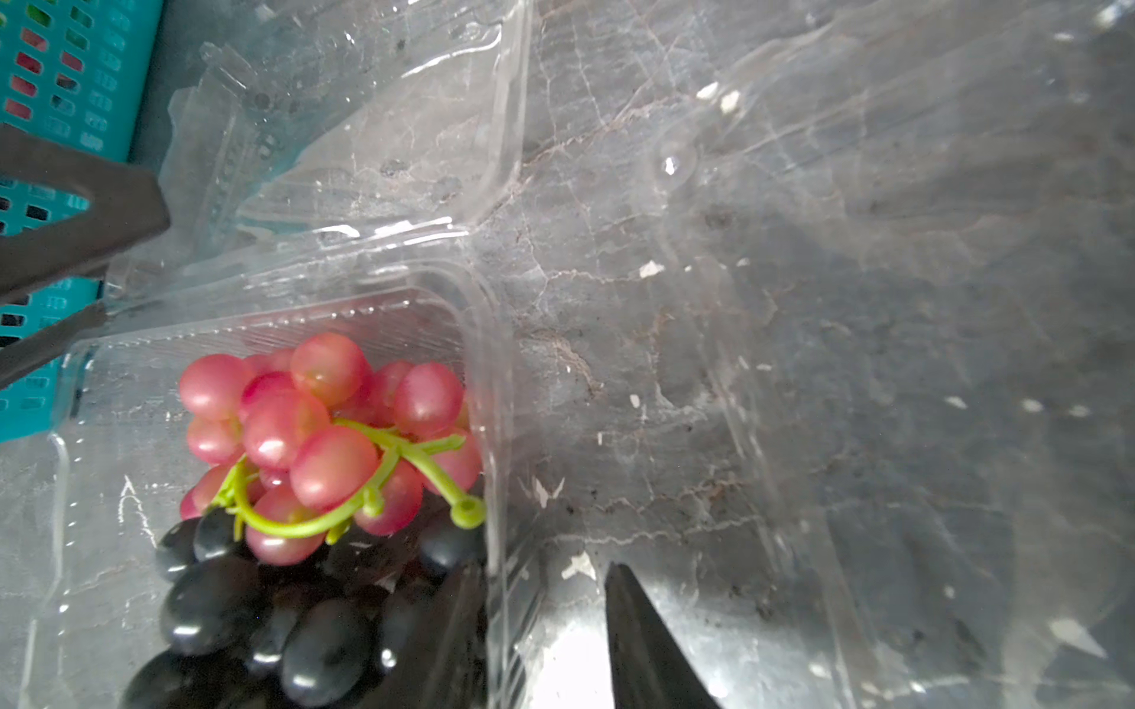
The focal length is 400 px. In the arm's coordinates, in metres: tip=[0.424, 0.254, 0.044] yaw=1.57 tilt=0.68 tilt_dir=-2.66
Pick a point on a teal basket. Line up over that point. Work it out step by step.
Teal basket: at (77, 48)
Spot straight below the gripper: (585, 541)
Offset right in the picture ≈ -0.250 m
Offset up in the picture ≈ 0.205 m
Picture right, in the arm's axes = (cos(yaw), sin(yaw)) = (cos(1.57), sin(1.57)) = (0.001, 1.000)
Picture up, in the arm's axes = (-sin(yaw), cos(yaw)) = (-1.000, 0.001)
Move = offset right * picture right + offset up * picture up = -0.250 * (0.001, 1.000) + 0.205 * (-1.000, 0.001) = (-0.205, -0.250) m
Target = tip + move = (0.424, 0.254) + (-0.205, -0.250) = (0.219, 0.004) m
Length of the move = sqrt((-0.205)^2 + (-0.250)^2) = 0.323 m
Lined up before moving (within 0.02 m)? 0.323 >= 0.02, so no
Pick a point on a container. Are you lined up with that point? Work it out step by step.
Container: at (888, 188)
Spot straight below the gripper: (585, 541)
Offset right in the picture ≈ 0.084 m
Offset up in the picture ≈ 0.093 m
Picture right, in the arm's axes = (cos(yaw), sin(yaw)) = (cos(1.57), sin(1.57)) = (0.001, 1.000)
Picture up, in the arm's axes = (-sin(yaw), cos(yaw)) = (-1.000, 0.001)
Move = offset right * picture right + offset up * picture up = 0.084 * (0.001, 1.000) + 0.093 * (-1.000, 0.001) = (-0.093, 0.084) m
Target = tip + move = (0.424, 0.254) + (-0.093, 0.084) = (0.331, 0.338) m
Length of the move = sqrt((-0.093)^2 + 0.084^2) = 0.125 m
Lined up (within 0.02 m)? 0.125 >= 0.02, so no
